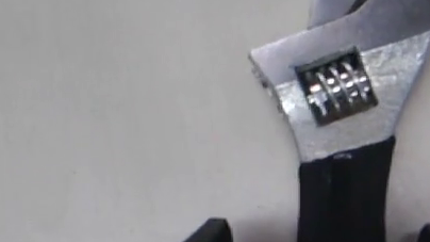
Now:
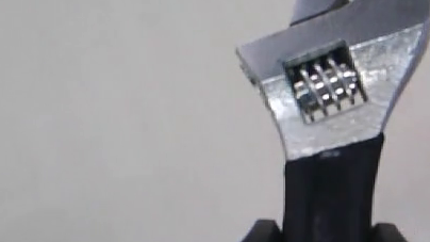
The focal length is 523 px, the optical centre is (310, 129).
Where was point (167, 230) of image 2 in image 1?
[9, 86]
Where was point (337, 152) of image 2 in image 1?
moved
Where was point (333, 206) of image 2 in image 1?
moved
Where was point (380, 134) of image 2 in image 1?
moved
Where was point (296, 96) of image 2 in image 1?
moved
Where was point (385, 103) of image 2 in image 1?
moved
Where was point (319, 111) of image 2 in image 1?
moved
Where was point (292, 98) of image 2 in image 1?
moved
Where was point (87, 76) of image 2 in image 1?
out of view
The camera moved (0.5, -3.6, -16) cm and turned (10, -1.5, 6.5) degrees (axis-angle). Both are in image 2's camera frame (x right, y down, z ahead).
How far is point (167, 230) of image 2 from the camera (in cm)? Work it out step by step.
In image 1: (9, 86)
Lens distortion: small
Without the rotation = (9, 86) rotated by (-10, 1.5, -6.5) degrees = (27, 211)
Shift in x = 27 - 167 = -140 px
Pixels from centre = 27 - 310 = -283 px
Depth = (focal length * move right - pixels from centre * move ahead) / shift = (523 * 0.5 - (-283) * (-16)) / (-140) = (261.5 - 4528) / (-140) = -4266.5 / (-140) = 30.5 cm
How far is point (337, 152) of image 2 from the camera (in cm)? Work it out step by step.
In image 1: it moved, so can't triangulate
Depth ≈ 11.4 cm
